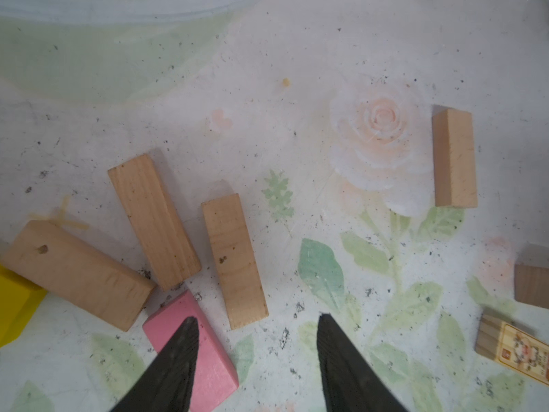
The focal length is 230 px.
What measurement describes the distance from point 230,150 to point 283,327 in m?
0.121

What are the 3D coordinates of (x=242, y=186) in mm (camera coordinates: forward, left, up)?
(164, 24, 13)

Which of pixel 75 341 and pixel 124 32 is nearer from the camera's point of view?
pixel 75 341

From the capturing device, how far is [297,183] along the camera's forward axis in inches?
6.87

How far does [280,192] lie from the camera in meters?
0.171

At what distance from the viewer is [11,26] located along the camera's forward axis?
5.31 inches

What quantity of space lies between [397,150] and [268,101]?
115 mm

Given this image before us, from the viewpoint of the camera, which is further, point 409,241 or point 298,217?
point 409,241

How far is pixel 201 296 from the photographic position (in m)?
0.152

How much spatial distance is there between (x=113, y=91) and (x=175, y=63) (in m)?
0.046

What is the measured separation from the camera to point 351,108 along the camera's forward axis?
0.192 m

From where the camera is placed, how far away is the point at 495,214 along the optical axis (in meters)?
0.219

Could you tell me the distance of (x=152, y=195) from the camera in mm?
135

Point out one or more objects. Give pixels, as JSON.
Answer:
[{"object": "pink block", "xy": [201, 353]}]

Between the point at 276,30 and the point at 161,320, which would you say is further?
the point at 276,30

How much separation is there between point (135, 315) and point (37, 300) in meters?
0.057

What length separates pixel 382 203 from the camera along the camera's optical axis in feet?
0.626

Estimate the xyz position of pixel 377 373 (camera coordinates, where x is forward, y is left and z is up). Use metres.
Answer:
(0.178, -0.074, -0.113)
